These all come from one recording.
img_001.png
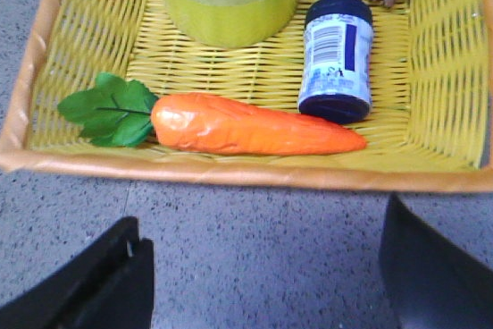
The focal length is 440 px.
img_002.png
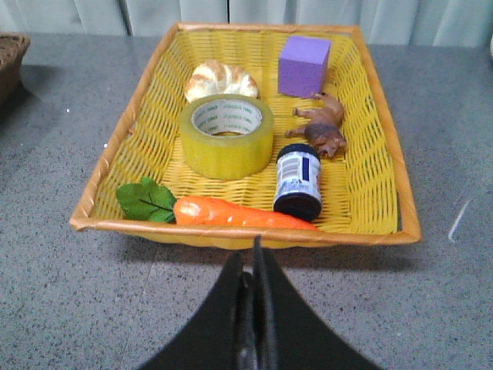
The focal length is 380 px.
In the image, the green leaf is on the left.
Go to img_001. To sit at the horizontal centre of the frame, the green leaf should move right.
